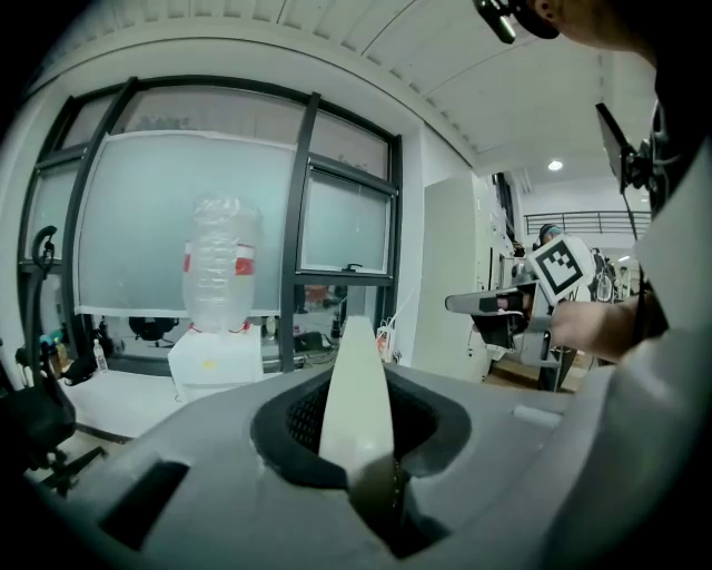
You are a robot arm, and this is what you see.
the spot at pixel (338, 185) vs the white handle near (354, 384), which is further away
I think the spot at pixel (338, 185).

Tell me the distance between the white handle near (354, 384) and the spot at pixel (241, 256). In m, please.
Looks like 0.55 m.

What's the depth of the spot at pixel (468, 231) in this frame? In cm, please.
The camera is 94 cm from the spot at pixel (468, 231).

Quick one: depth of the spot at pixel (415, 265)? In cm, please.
Looks like 132 cm.

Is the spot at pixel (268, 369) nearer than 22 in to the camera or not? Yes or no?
No.

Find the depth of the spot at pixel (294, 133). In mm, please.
It's 987 mm away.

